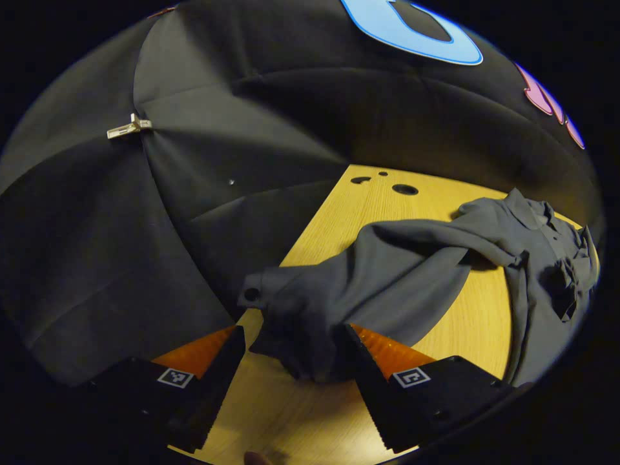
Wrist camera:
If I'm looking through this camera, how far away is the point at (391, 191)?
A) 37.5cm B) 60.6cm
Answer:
A
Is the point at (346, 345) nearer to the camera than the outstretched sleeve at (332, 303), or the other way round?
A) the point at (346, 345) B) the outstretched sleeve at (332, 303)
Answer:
A
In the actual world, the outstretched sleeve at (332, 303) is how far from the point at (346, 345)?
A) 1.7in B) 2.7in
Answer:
A
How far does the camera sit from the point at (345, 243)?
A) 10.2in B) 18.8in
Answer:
A
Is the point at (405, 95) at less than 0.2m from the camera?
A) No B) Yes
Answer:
A
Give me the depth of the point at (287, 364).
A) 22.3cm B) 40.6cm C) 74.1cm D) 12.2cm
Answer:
D
